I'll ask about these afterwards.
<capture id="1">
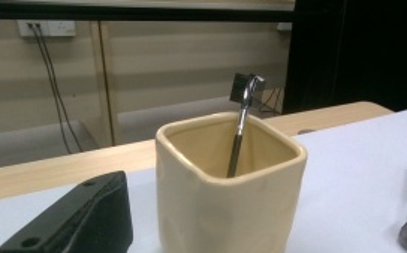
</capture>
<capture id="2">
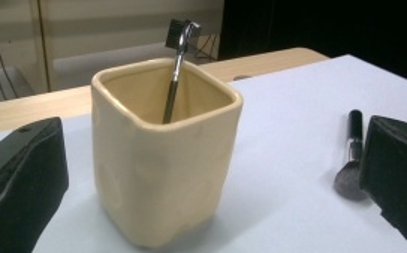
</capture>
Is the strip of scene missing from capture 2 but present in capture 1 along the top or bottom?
Top.
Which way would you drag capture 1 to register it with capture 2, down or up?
Up.
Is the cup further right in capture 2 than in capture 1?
No.
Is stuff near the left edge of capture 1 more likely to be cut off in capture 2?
Yes.
